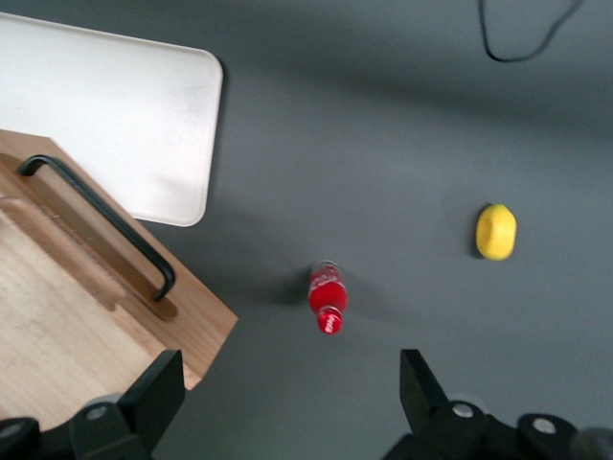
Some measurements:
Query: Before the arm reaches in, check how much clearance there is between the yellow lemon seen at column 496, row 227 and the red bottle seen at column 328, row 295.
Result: approx. 21.5cm
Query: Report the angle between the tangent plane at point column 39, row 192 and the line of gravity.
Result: approx. 5°
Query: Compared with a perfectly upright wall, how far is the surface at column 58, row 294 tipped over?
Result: approx. 60°
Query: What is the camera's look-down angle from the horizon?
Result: approx. 80°
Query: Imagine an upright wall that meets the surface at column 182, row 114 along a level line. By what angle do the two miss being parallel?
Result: approx. 90°
